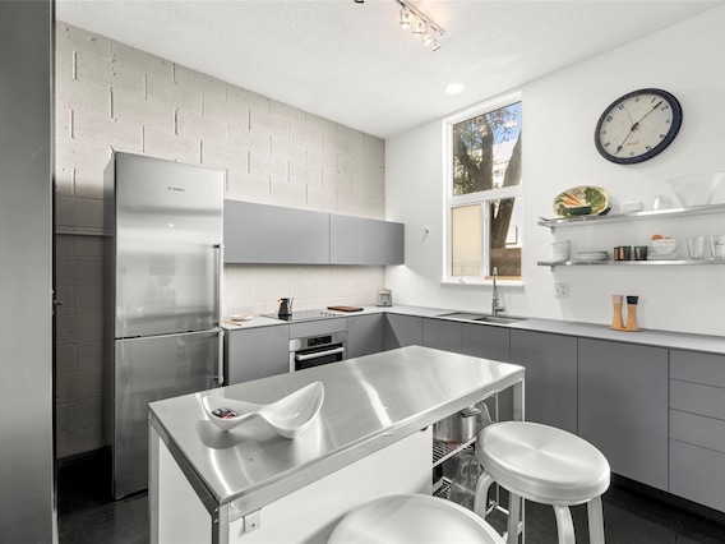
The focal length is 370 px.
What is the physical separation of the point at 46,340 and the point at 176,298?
2064mm

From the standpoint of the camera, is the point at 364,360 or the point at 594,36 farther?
the point at 594,36

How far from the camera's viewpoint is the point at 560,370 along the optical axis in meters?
2.49

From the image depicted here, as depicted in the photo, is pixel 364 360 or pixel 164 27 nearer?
pixel 364 360

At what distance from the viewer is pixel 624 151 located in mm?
2684

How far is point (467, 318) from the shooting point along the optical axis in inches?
134

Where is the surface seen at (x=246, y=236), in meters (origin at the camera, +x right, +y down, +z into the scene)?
(-1.01, -0.31, 3.27)

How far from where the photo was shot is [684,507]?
2052 millimetres

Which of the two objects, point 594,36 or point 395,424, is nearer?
point 395,424

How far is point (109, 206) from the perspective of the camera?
2.49 meters

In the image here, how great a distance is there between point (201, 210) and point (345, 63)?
66.0 inches

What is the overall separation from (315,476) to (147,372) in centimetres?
195

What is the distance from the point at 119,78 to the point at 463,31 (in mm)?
2586

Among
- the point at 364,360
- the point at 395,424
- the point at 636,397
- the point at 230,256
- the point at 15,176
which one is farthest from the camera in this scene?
the point at 230,256

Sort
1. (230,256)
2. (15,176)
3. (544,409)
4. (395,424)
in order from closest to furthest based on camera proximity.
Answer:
(15,176), (395,424), (544,409), (230,256)

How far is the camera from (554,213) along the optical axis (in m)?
3.11

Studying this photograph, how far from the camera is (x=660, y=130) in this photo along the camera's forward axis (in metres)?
2.52

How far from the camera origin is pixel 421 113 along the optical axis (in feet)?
13.0

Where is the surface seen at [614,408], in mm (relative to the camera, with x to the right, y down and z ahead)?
(1589, 855, 2230)

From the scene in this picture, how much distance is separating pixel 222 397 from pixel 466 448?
3.82 ft

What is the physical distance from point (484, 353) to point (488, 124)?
2.40 meters

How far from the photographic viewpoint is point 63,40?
8.71 ft

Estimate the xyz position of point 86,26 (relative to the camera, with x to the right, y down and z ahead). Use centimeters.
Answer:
(-195, -174, 269)
